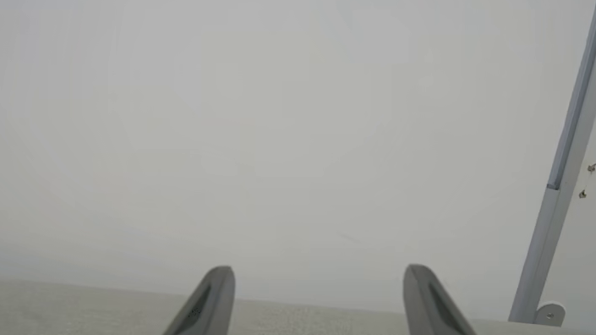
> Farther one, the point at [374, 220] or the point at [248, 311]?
the point at [374, 220]
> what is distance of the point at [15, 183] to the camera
56.2 cm
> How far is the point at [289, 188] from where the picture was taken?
53.5 cm
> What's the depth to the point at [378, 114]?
50.2 cm
